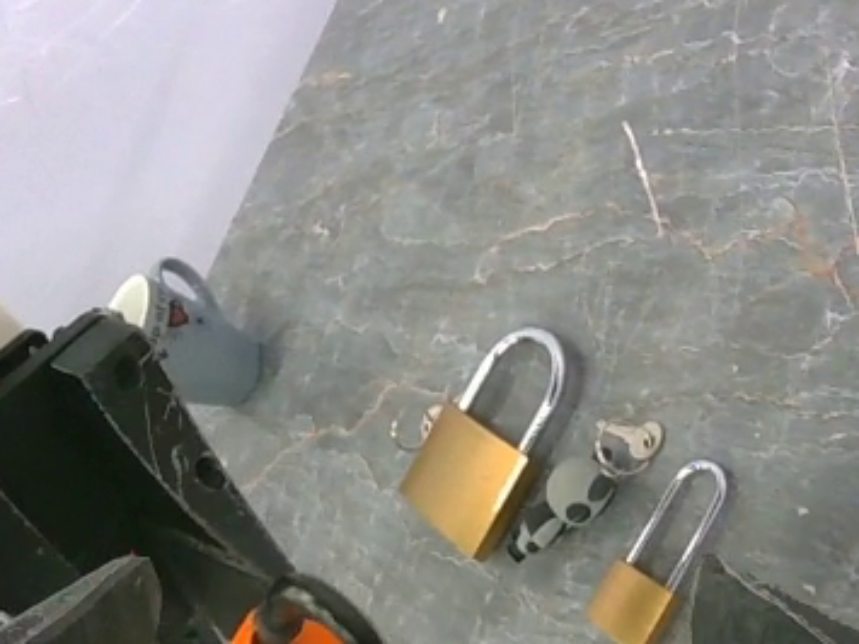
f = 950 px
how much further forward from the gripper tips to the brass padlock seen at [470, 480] 17.9 cm
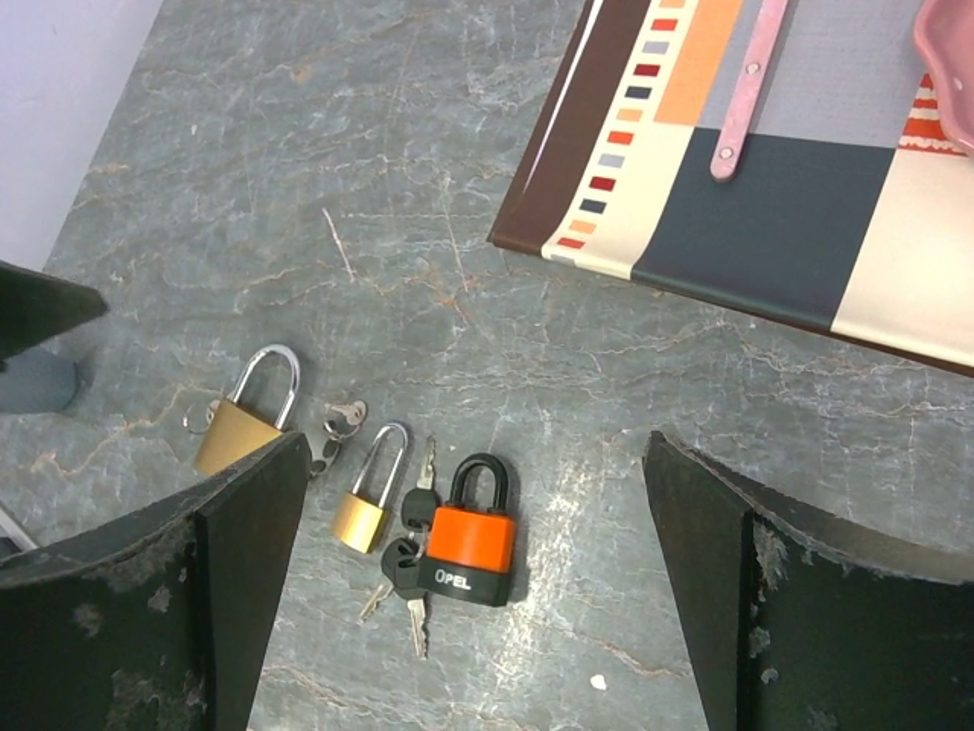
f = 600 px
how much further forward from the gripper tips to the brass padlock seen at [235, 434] 14.0 cm
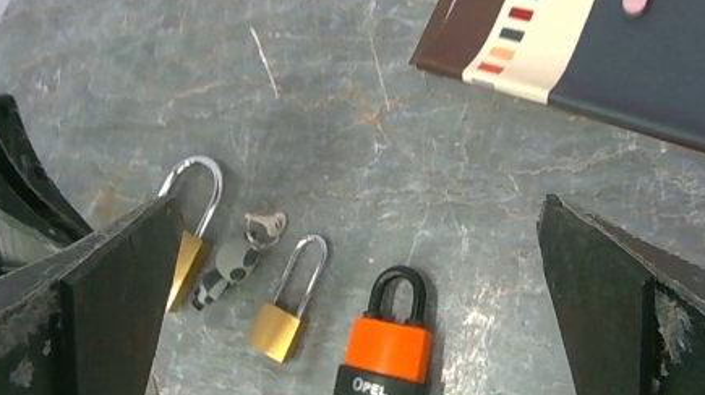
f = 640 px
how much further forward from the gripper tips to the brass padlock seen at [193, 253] 12.3 cm
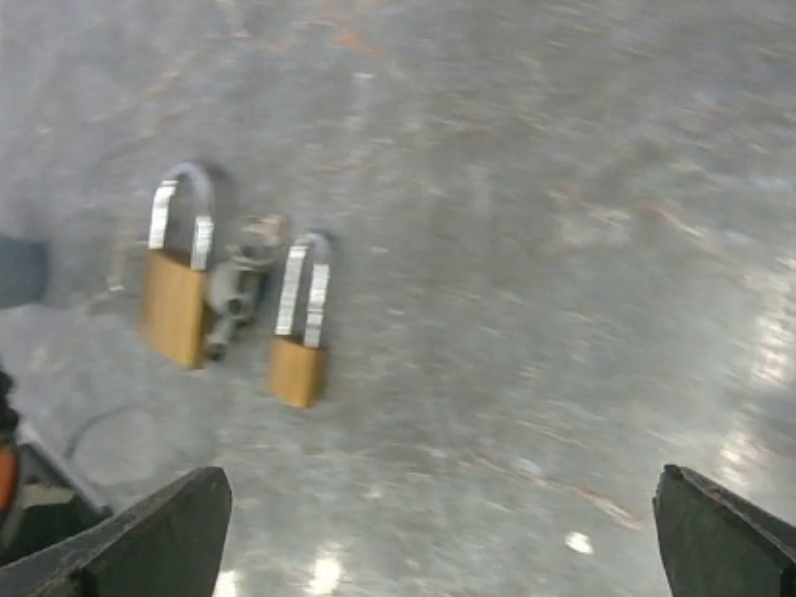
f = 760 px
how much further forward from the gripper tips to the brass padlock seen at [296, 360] 13.6 cm
